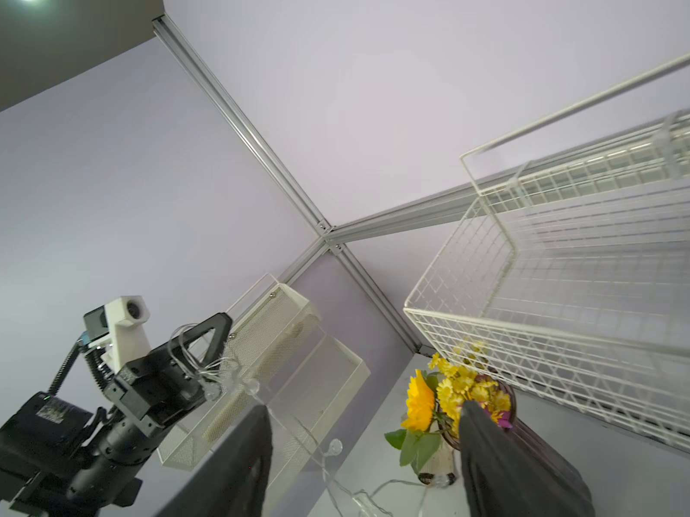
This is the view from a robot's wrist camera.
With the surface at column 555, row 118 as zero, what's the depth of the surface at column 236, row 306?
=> 17.1 in
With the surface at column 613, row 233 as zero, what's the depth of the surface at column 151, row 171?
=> 13.8 in
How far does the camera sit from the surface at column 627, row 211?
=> 9.5 in
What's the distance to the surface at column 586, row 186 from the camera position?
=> 8.7 in
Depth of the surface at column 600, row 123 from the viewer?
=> 8.3 in
